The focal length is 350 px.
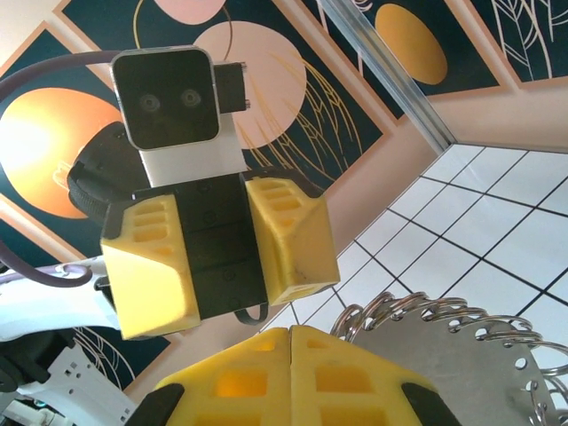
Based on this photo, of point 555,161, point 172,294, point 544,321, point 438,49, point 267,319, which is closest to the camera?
point 172,294

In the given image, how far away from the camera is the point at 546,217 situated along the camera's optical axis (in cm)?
45.3

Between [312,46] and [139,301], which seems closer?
[139,301]

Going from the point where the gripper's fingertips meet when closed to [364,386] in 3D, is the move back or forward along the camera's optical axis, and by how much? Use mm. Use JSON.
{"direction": "back", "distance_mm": 26}

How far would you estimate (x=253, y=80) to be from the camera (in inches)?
28.55

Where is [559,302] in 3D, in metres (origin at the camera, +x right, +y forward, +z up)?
(0.293, 0.368, -0.091)

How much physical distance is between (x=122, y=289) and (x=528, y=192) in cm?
57.1

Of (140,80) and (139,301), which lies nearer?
(139,301)

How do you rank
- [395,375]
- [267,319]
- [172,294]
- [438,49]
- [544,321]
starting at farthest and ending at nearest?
[267,319]
[438,49]
[544,321]
[172,294]
[395,375]

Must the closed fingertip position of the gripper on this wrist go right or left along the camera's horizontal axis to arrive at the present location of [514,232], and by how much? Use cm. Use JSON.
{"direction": "right", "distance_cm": 31.2}

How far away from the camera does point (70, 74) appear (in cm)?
66.6

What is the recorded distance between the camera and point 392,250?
0.648 metres

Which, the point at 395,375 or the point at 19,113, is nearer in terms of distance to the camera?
the point at 395,375

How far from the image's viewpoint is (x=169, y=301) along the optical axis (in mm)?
98

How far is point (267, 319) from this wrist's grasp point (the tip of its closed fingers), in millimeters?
751

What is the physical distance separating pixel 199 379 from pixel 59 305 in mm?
307

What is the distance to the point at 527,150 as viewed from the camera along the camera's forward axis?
0.570m

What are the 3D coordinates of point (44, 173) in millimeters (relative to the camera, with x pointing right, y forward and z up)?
(-483, 702, 87)

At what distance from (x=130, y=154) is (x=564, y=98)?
54.6 centimetres

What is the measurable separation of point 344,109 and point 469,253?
413 mm

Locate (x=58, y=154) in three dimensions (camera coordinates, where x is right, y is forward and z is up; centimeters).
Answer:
(-45.3, 69.7, 12.4)

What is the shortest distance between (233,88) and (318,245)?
94mm

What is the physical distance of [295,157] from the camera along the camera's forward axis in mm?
778

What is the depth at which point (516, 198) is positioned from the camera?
51.6cm

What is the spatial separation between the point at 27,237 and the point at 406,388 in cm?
86.9

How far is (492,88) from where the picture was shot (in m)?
0.563

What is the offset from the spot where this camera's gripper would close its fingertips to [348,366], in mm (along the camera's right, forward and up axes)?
(11, -23, 4)
